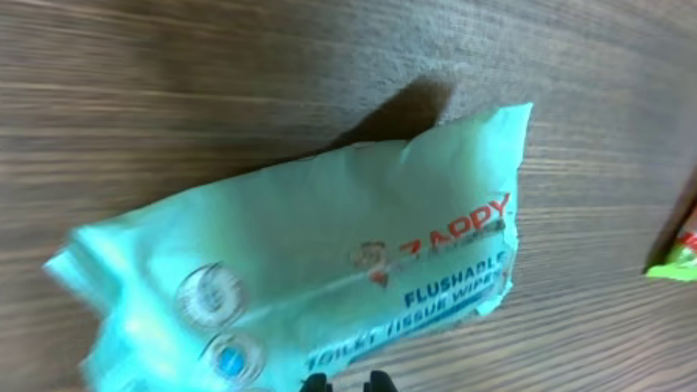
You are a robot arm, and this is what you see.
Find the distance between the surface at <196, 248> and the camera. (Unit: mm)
105
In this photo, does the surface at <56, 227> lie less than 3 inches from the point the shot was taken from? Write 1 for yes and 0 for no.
0
